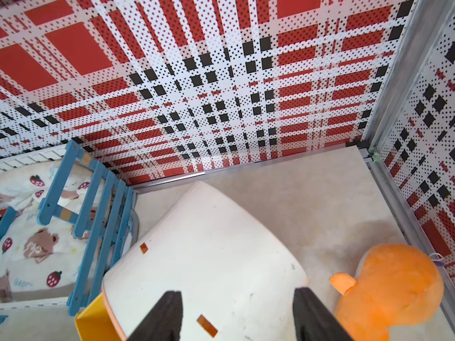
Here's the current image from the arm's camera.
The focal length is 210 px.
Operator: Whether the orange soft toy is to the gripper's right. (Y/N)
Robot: Y
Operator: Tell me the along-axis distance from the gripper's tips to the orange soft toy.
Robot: about 0.150 metres
